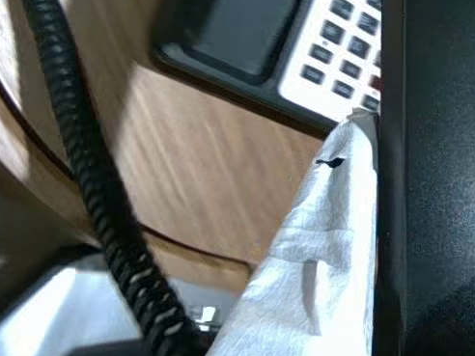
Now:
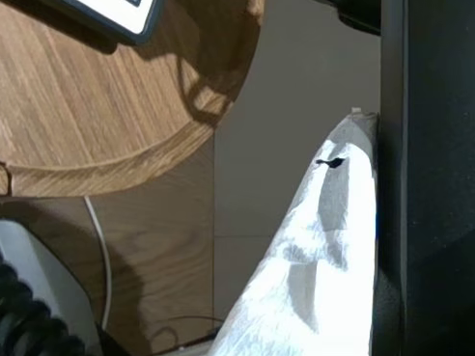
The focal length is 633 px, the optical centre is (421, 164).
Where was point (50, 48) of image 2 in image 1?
[298, 152]
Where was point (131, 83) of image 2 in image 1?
hidden
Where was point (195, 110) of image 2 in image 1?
hidden
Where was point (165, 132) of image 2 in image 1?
hidden
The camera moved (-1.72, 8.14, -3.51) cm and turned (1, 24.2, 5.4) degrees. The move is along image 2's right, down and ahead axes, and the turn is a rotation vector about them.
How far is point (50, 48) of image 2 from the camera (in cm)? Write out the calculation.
In image 1: (298, 152)
Lens distortion: too large to triangulate
Depth ≈ 36.8 cm
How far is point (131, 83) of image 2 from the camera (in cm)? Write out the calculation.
In image 1: hidden, so can't triangulate
Depth ≈ 42.7 cm
